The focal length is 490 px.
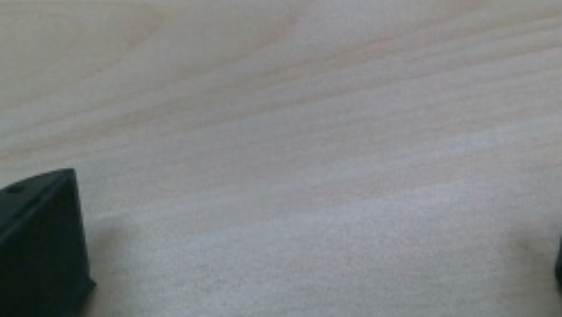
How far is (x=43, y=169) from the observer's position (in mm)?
113

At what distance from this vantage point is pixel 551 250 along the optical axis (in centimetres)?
10.8

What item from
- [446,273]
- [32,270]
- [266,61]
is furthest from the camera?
[266,61]

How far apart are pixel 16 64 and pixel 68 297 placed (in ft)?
0.242

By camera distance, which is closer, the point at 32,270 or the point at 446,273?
the point at 32,270

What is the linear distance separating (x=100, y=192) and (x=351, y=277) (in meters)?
0.060

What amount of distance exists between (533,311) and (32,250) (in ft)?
0.317

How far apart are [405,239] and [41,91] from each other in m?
0.096

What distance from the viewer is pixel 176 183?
0.370 ft

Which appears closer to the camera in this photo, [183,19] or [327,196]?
[327,196]

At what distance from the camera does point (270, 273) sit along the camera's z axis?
0.343 feet

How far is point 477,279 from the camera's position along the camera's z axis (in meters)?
0.105

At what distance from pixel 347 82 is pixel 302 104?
1.4cm

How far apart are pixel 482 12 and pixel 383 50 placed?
0.033 m

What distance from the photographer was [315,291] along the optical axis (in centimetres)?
10.3

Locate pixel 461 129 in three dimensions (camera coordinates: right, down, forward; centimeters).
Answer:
(4.5, -0.7, 12.1)

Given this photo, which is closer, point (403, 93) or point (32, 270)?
point (32, 270)

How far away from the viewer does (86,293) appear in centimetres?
9.6

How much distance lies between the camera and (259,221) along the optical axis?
0.359ft

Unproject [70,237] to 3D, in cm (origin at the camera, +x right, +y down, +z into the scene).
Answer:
(-3.5, 1.3, 8.0)

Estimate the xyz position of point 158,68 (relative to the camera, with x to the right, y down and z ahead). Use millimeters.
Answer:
(-32, -23, 126)

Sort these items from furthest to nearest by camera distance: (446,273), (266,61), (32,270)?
(266,61)
(446,273)
(32,270)

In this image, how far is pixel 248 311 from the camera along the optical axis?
101 mm
